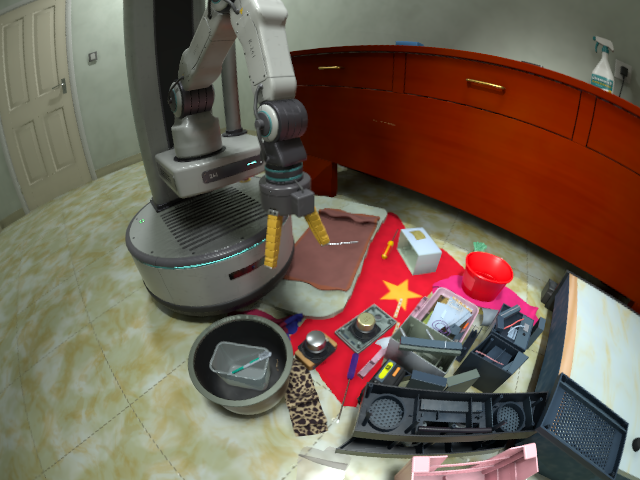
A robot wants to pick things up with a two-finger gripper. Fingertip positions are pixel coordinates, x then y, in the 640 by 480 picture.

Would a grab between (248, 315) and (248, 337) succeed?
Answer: Yes

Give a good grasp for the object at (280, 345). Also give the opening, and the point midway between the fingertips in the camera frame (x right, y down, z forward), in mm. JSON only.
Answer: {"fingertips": [[266, 352], [292, 340]], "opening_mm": 66, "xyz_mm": [-92, 240, 568]}

